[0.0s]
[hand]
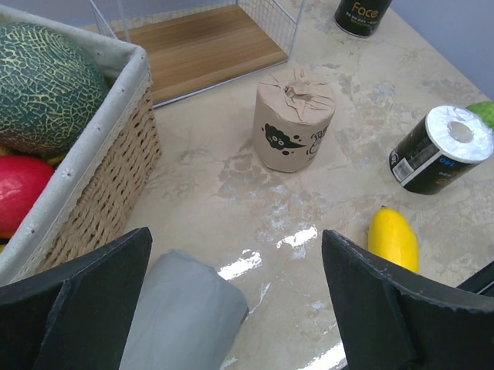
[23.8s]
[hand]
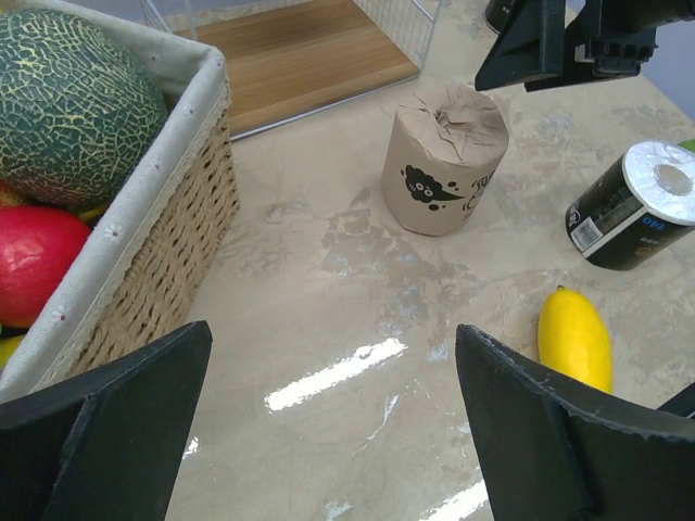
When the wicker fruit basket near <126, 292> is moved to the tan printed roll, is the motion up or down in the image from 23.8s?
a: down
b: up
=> b
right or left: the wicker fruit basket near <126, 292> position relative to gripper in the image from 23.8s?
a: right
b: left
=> b
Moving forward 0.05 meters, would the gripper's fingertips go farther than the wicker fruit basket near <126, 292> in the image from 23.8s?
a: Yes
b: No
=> b
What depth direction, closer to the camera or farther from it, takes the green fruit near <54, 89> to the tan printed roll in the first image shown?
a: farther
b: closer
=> a
